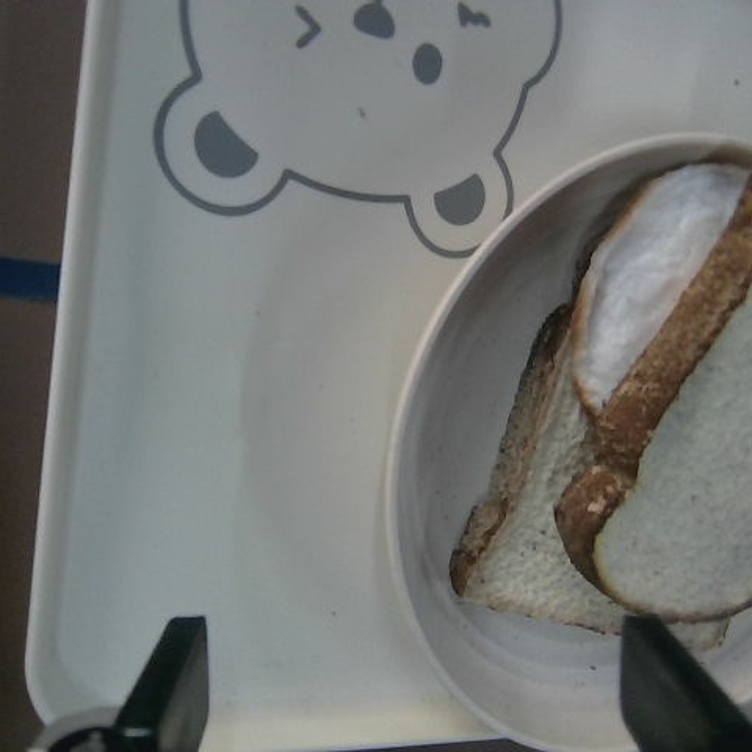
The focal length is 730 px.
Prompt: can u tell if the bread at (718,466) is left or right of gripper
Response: Right, I think.

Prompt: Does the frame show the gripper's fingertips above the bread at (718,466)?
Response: No.

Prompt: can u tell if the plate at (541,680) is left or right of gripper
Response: Right, I think.

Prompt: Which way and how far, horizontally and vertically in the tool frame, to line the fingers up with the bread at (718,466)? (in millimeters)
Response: Go 94 millimeters right and 26 millimeters up.

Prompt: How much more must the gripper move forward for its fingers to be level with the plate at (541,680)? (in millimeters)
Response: About 96 millimeters.

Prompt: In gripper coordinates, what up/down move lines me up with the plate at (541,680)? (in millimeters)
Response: It's 63 millimeters down.

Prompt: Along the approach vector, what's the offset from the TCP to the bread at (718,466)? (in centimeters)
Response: 5.6 centimeters forward.

